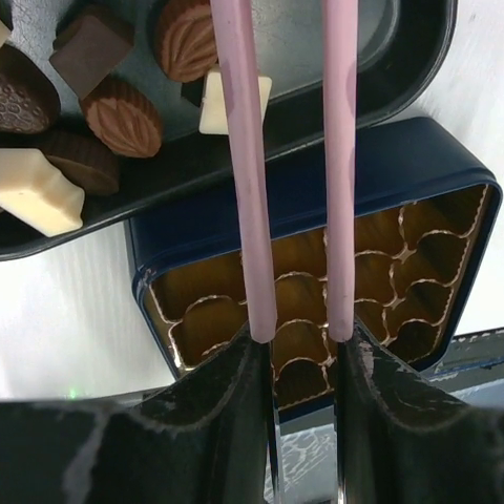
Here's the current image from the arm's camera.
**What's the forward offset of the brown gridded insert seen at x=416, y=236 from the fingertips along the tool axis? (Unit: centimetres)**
~8.7 centimetres

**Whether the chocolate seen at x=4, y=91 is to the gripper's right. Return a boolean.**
False

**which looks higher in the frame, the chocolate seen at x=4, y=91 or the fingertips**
The chocolate seen at x=4, y=91

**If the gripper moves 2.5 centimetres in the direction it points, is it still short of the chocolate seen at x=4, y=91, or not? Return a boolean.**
True

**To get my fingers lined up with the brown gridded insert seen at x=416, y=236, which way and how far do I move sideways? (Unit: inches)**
2.4 inches to the right

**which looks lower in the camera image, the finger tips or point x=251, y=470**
Point x=251, y=470

